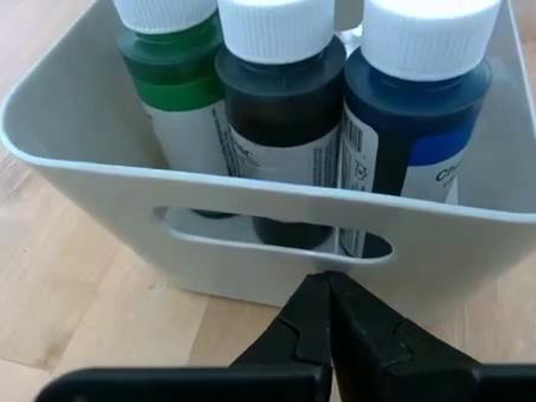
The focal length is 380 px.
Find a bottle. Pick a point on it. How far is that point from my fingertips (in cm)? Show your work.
Where the fingertips would meet: at (322, 282), depth ≈ 11.0 cm
Bottle: at (416, 69), depth ≈ 8.1 cm
Forward = object depth - fingertip depth = 8.1 - 11.0 = -2.9 cm
Right of the fingertips ≈ 1.8 cm
Down from the fingertips ≈ -5.0 cm
Distance = √(forward² + right² + down²) = √((-2.9)² + 1.8² + (-5.0)²) = 6.1 cm
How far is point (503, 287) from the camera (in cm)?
14.6
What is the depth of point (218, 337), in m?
0.14
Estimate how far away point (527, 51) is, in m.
0.23
